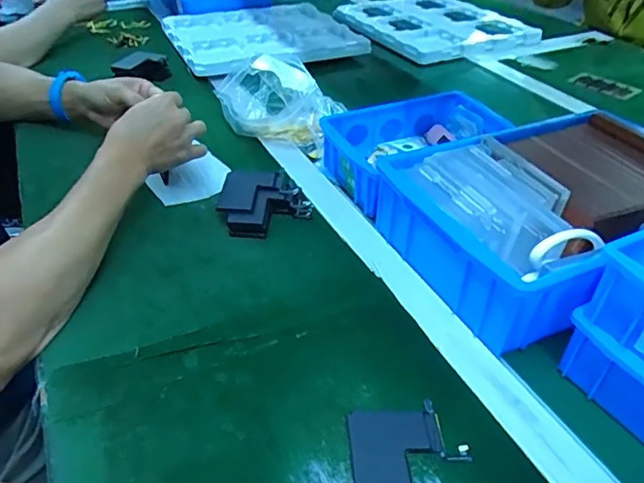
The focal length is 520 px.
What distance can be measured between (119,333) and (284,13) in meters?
0.882

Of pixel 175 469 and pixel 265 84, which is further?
pixel 265 84

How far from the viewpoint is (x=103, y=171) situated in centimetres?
48.5

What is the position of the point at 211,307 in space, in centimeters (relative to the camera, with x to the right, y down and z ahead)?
(-9.8, 5.9, 45.5)

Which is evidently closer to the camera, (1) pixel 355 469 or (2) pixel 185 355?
(1) pixel 355 469

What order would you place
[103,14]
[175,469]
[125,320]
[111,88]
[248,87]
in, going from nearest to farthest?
[175,469]
[125,320]
[111,88]
[248,87]
[103,14]

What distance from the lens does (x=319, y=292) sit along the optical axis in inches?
18.60

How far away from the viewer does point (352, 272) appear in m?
0.495

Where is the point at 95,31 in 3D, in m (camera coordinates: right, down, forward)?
(-0.482, -0.444, 1.095)

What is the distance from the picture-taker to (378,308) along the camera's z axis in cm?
46.0

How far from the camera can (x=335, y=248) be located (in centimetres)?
53.3

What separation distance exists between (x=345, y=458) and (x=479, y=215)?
238 mm

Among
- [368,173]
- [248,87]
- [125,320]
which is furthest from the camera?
[248,87]

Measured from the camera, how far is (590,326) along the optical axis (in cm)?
37.8

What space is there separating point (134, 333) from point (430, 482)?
25.2cm

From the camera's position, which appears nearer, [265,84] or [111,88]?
[111,88]

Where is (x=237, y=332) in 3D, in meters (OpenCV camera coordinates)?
(-0.070, 0.076, 0.429)

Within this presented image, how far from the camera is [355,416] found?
375 mm

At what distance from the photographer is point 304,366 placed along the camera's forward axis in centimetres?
41.0

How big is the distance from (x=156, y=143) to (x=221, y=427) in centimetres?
30.2

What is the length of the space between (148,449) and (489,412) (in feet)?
0.792

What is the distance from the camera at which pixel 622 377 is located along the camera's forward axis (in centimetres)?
37.3

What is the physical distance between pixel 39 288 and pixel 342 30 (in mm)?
855
